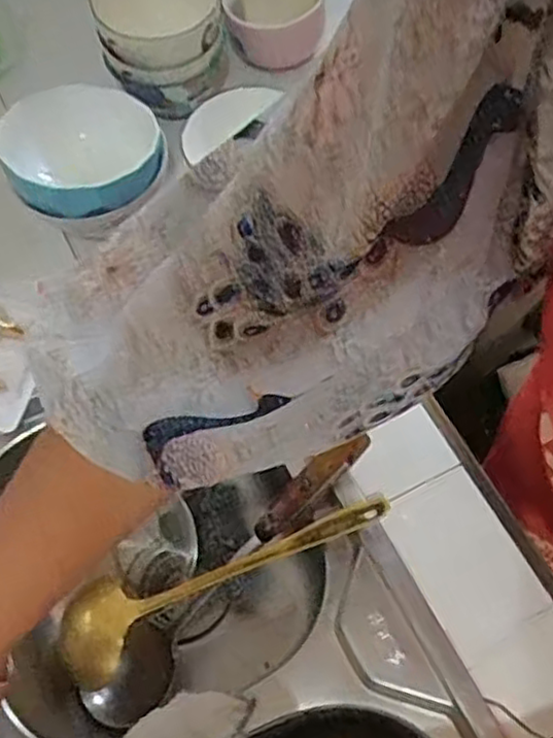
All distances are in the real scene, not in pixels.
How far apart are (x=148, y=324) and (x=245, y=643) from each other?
44.5cm

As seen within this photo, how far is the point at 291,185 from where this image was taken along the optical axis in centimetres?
30.2

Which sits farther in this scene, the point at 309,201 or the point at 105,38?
the point at 105,38

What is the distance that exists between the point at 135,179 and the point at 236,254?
0.38 m

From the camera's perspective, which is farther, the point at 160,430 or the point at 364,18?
the point at 160,430

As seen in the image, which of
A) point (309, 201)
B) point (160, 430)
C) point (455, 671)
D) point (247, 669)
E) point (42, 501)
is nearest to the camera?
point (309, 201)

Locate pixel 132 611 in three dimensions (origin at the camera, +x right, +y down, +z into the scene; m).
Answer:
(-0.128, 0.216, 0.649)

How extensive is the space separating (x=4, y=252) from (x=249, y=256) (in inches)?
25.72

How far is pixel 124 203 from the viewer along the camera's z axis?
670mm

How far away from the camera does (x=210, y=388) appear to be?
1.117ft

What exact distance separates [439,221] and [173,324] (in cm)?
14.1

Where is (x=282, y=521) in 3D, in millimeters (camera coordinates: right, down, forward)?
(5, 127, 606)

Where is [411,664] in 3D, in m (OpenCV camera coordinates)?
(0.101, 0.221, 0.531)

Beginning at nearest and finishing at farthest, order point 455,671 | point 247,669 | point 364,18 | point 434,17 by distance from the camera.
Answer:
1. point 434,17
2. point 364,18
3. point 455,671
4. point 247,669

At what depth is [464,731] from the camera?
1.664 feet

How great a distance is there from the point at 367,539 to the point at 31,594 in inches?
10.33

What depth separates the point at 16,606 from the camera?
0.41 m

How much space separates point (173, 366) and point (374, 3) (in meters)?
0.18

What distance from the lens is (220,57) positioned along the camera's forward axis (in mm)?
774

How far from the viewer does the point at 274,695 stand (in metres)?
0.54

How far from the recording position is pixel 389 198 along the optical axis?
0.26 m

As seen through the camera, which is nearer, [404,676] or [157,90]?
[404,676]

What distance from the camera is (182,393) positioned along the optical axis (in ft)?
1.12
